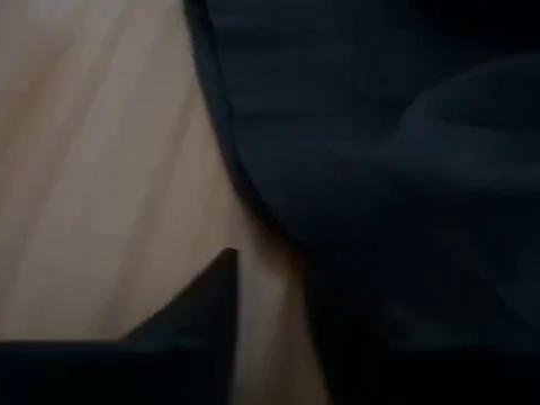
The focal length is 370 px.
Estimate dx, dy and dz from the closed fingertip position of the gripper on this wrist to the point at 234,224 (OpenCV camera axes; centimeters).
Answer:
(-1.4, -1.3, 0.2)

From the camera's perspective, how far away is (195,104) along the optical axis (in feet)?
0.43

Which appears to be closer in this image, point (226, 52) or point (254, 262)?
point (254, 262)

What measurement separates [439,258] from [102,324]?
0.334 ft

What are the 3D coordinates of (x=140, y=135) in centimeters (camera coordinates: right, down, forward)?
(-4.5, -2.3, 12.3)

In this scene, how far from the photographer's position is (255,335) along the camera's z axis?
99mm

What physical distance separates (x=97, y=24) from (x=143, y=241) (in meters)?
0.10

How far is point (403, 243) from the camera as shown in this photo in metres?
0.12

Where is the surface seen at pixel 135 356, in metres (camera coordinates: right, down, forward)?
(-0.013, 0.015, 0.034)

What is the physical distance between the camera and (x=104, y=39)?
5.63 inches

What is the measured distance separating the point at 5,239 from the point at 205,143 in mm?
66

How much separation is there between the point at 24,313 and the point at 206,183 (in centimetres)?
6.2

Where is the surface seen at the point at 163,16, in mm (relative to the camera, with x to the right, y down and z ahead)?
(-47, -82, 157)

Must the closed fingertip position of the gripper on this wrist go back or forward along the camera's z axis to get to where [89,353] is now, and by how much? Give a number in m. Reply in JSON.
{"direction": "back", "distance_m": 0.076}

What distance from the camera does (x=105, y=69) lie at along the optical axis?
0.14 metres

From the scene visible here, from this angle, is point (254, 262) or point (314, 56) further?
point (314, 56)

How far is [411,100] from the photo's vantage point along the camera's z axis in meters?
0.15

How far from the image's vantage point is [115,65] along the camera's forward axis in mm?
137

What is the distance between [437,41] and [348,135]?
7.0 cm

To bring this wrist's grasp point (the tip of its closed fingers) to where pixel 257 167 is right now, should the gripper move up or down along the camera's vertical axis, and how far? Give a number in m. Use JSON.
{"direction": "up", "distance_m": 0.032}

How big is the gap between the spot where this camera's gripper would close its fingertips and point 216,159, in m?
0.04

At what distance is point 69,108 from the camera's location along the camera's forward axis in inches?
4.85

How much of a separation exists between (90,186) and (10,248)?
0.03 m

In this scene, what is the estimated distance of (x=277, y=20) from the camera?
150 millimetres

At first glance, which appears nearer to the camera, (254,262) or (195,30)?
(254,262)
